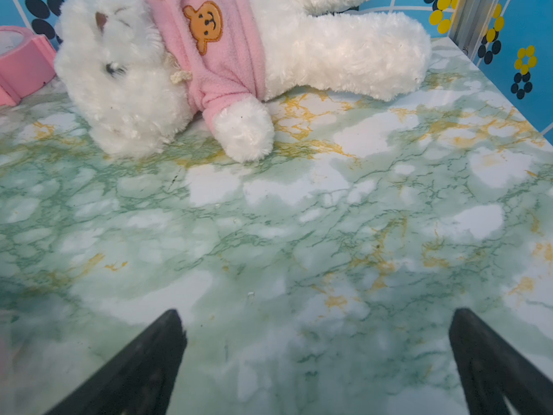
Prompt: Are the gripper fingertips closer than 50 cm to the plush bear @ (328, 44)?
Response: yes

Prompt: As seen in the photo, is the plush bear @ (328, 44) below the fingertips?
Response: no

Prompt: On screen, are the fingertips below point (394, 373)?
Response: no

